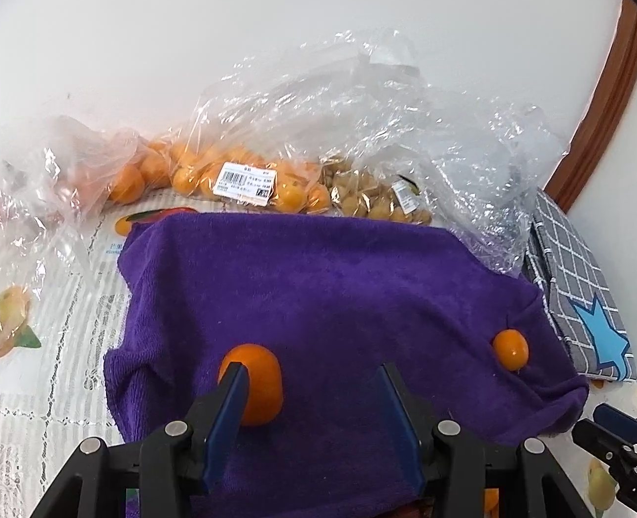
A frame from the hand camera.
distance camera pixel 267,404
About 5.1 in
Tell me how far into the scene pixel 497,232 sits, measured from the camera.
About 11.5 in
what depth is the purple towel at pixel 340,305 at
About 8.8 in
